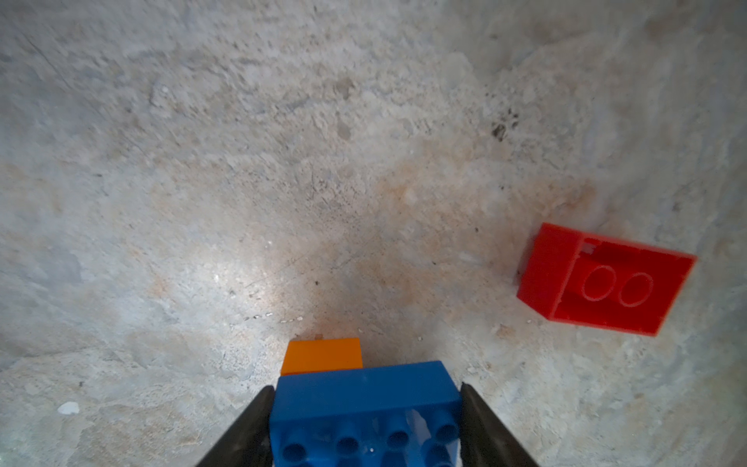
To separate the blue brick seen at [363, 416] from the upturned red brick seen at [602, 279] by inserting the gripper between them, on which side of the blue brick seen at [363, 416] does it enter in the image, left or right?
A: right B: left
A: right
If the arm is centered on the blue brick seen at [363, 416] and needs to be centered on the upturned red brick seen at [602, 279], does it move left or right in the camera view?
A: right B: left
A: right
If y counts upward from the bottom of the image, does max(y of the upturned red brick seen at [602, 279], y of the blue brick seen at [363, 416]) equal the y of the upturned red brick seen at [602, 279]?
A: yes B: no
A: yes
